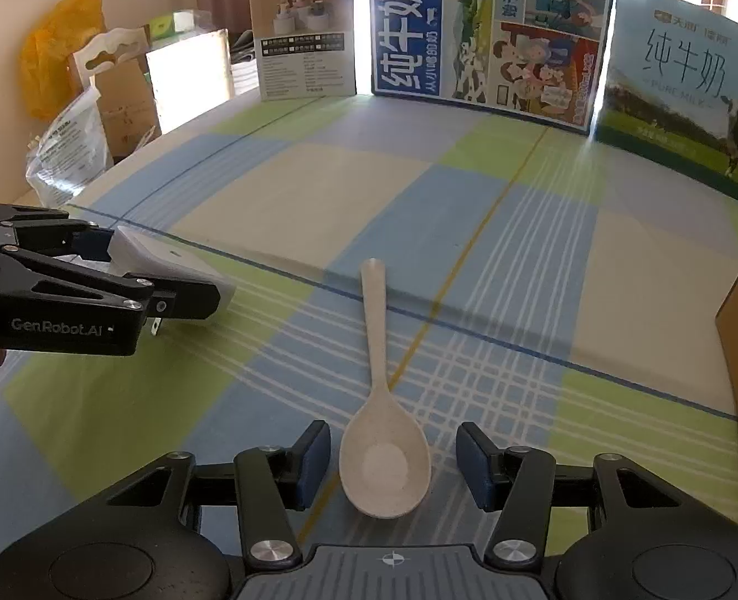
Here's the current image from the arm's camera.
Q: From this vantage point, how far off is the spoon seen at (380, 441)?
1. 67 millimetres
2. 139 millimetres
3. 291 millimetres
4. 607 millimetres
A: 2. 139 millimetres
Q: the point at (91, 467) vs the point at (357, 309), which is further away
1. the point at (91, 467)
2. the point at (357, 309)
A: 2. the point at (357, 309)
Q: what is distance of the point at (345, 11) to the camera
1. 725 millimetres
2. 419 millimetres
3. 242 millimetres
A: 2. 419 millimetres
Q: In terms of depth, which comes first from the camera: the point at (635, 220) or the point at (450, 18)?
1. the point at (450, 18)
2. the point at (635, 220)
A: 2. the point at (635, 220)
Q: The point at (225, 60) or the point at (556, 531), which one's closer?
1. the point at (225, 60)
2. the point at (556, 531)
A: 2. the point at (556, 531)
